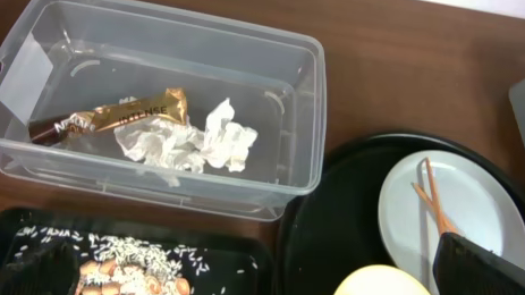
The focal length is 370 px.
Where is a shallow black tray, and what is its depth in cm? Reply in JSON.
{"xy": [231, 254], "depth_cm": 39.4}
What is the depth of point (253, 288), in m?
0.382
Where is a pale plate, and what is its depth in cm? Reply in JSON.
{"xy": [479, 208], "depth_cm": 46.3}
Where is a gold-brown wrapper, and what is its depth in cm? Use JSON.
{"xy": [166, 106], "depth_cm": 40.5}
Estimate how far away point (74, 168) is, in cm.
35.7
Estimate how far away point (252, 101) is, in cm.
48.6
